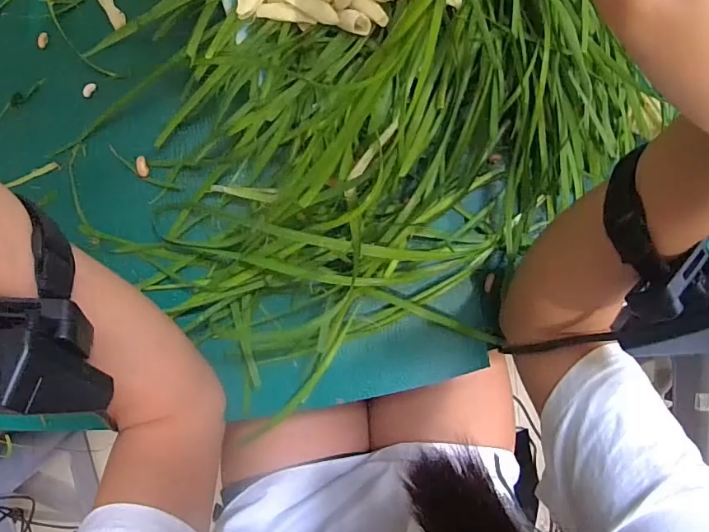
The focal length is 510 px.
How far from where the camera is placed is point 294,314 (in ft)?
1.127

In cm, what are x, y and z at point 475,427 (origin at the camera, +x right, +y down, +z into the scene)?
(12.8, 16.7, 49.1)

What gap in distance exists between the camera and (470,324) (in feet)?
1.201

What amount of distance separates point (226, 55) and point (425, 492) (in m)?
0.322

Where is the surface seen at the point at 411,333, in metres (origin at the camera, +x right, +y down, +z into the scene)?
(0.042, 0.049, 0.365)

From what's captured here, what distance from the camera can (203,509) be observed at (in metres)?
0.264

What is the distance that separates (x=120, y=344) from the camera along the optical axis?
0.243 m

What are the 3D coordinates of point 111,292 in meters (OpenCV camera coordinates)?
(-0.123, 0.017, 0.239)

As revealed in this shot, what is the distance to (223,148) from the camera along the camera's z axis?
325mm

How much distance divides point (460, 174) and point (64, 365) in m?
0.267

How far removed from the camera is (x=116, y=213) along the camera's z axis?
13.17 inches

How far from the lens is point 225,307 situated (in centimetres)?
33.8

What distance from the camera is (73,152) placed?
1.075ft

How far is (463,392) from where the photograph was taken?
503 mm
